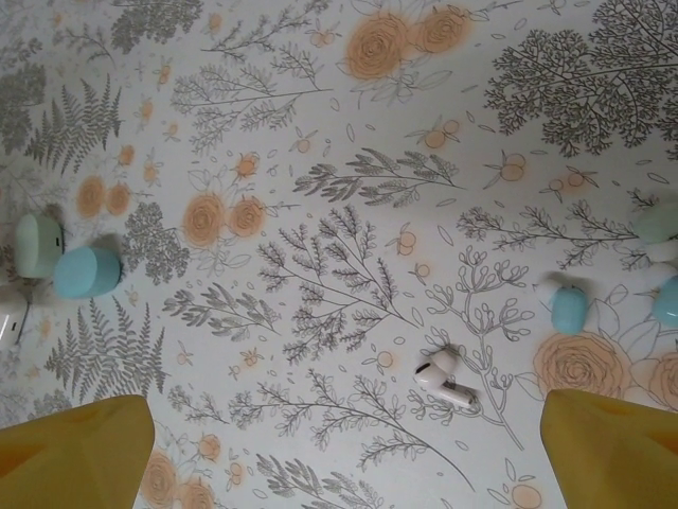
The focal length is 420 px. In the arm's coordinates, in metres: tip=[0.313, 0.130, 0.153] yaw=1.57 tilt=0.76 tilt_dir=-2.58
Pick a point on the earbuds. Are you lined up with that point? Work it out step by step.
Earbuds: pixel (443, 376)
Where the gripper would land if lowered straight down: (464, 364)
Offset right in the image: about -0.010 m
Offset up in the image: about -0.006 m
Image right, in the arm's axes = (cos(yaw), sin(yaw)) = (cos(1.57), sin(1.57)) = (0.001, 1.000)
Image up, in the arm's axes = (-sin(yaw), cos(yaw)) = (-1.000, 0.001)
Move = offset right * image right + offset up * image up = -0.010 * (0.001, 1.000) + (-0.006) * (-1.000, 0.001) = (0.006, -0.010) m
Target = tip + move = (0.313, 0.130) + (0.006, -0.010) = (0.319, 0.120) m
Length of the move = sqrt(0.006^2 + (-0.010)^2) = 0.012 m
Lined up (within 0.02 m)? 0.012 < 0.02, so yes
